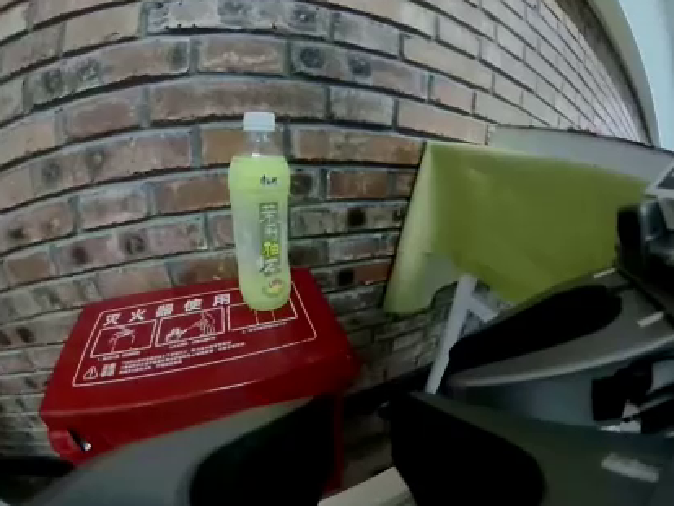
**Where in the image do you see the red box, and how far from the camera (in cm)?**
(194, 353), 23 cm

**Locate the green drink bottle and estimate the distance from the camera (cm).**
(259, 212), 23 cm

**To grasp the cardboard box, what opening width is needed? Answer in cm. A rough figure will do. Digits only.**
cardboard box not found

